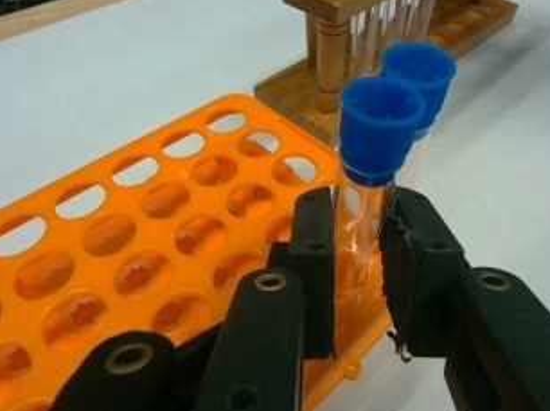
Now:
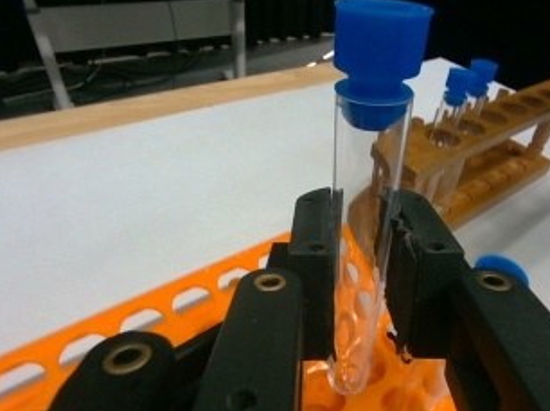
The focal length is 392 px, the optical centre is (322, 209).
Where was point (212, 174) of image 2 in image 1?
[127, 75]
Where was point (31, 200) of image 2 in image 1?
out of view
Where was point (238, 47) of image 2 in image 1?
out of view
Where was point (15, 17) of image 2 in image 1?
out of view
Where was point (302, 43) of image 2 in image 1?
out of view
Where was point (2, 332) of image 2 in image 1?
out of view
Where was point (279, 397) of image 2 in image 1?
on the gripper
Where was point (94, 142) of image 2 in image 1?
out of view
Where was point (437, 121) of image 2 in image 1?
out of view
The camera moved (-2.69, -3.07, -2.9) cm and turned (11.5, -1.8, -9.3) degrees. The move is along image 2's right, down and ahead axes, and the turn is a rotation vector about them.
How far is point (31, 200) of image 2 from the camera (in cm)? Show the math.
Same point in image 1: out of view, so can't triangulate
Depth by eye ~ 28.5 cm
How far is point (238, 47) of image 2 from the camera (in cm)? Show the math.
Same point in image 1: out of view, so can't triangulate
Depth by eye ~ 177.5 cm
